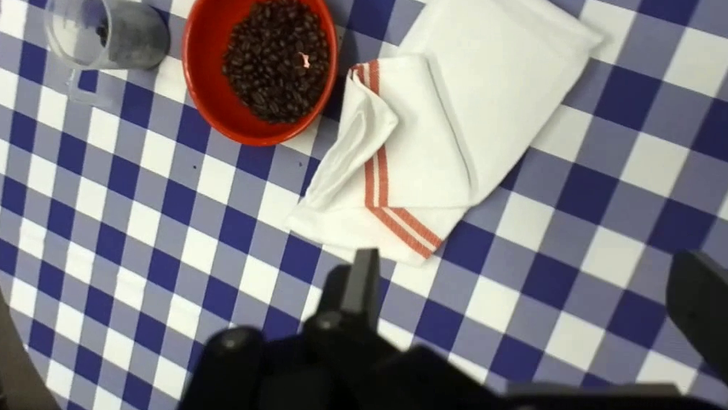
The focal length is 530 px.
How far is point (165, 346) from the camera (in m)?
0.630
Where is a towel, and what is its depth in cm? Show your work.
Position in the image: (508, 70)
Opposite edges: (355, 65), (505, 176)
Apparent size = √((505 − 355)² + (176 − 65)²) = 187 px
Physical size ≈ 17.1 cm
Distance = focal length × physical size ÷ apparent size = 530 × 17.1 ÷ 187 = 48.5 cm
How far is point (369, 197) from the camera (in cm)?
51.9
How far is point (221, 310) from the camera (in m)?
0.601
